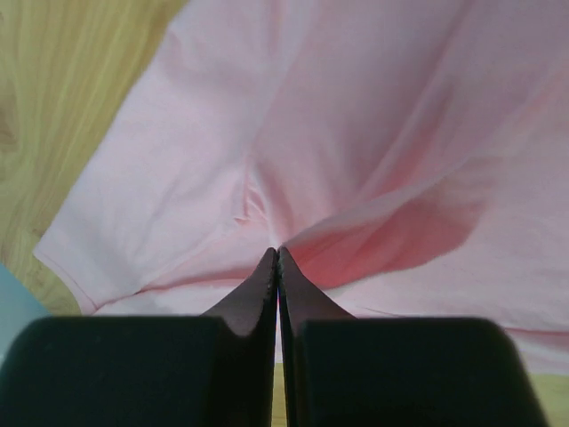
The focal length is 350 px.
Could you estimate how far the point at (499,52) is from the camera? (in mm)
The depth of the point at (499,52) is 115 mm.
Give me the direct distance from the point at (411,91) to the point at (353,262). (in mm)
The distance separating the point at (411,91) and the point at (353,262) is roughly 87 mm.
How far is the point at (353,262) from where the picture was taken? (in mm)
Looking through the camera, the point at (353,262) is about 180 mm away.
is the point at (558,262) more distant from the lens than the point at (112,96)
no
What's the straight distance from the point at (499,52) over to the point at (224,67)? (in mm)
Going straight from the point at (499,52) to the point at (224,67) covers 117 mm.
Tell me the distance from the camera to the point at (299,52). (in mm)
The photo places the point at (299,52) at a depth of 149 mm.
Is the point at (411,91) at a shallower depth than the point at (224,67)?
yes
